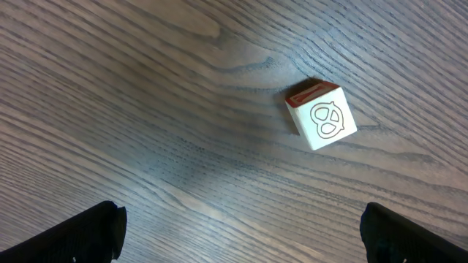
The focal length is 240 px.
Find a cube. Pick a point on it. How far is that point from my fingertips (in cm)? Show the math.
Where the fingertips would meet: pixel (232, 215), depth ≈ 9.5 cm
Cube: pixel (319, 108), depth ≈ 13.9 cm
Ahead = object depth - fingertip depth = 13.9 - 9.5 = 4.4 cm
Right of the fingertips ≈ 5.0 cm
Down from the fingertips ≈ -4.8 cm
Straight-line distance = √(ahead² + right² + down²) = √(4.4² + 5.0² + (-4.8)²) = 8.2 cm
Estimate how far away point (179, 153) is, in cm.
18.1
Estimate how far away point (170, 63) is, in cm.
16.1
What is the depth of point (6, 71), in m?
0.163
